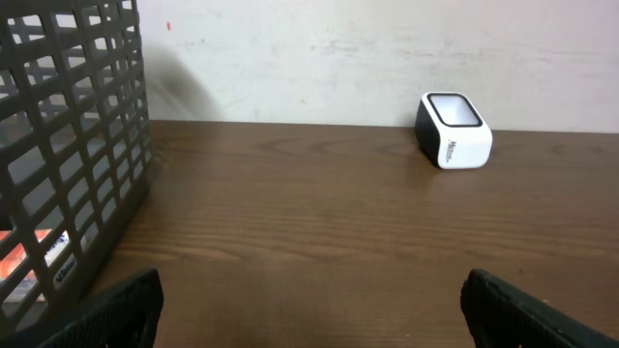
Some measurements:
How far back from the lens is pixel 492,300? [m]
Roughly 0.080 m.
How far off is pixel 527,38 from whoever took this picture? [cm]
Roughly 54.4 cm.
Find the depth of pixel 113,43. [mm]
Roughly 294 mm.
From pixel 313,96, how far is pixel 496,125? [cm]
Roughly 37.5 cm.
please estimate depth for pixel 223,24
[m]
Roughly 0.516 m.
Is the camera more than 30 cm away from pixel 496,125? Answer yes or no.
Yes.
